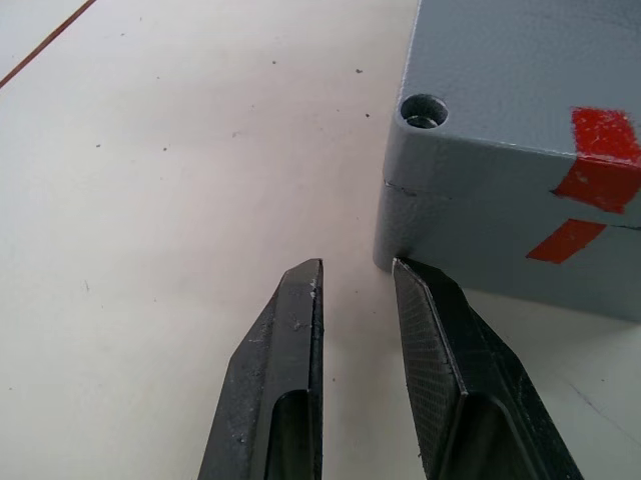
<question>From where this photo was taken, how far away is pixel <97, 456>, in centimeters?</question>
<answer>About 9.0 centimeters</answer>
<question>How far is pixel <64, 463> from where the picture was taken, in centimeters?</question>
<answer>About 8.9 centimeters</answer>
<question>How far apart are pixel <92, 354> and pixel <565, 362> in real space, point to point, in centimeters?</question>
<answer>About 11.9 centimeters</answer>
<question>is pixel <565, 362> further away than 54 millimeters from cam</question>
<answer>Yes</answer>
